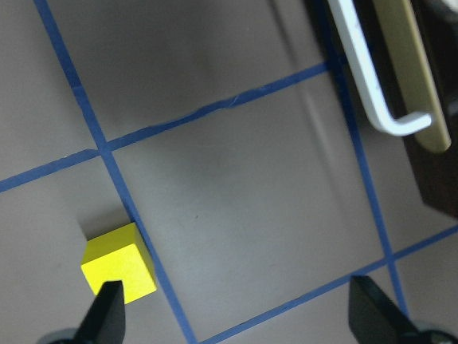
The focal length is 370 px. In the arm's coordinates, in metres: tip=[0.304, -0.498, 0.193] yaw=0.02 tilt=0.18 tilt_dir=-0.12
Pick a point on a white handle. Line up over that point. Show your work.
White handle: at (411, 124)
Where the gripper would land: (182, 185)
Gap right in the image ≈ 0.152 m
Gap up in the image ≈ 0.060 m
Image right, in the arm's axes = (cos(yaw), sin(yaw)) = (cos(0.02), sin(0.02)) = (1.000, 0.020)
Image up, in the arm's axes = (-sin(yaw), cos(yaw)) = (-0.020, 1.000)
Move = gap right * image right + gap up * image up = 0.152 * (1.000, 0.020) + 0.060 * (-0.020, 1.000) = (0.151, 0.063) m
Goal = tip + move = (0.304, -0.498) + (0.151, 0.063) = (0.455, -0.435) m
Distance to move = sqrt(0.151^2 + 0.063^2) = 0.164 m
Lined up before moving (within 0.02 m)? 0.164 >= 0.02, so no
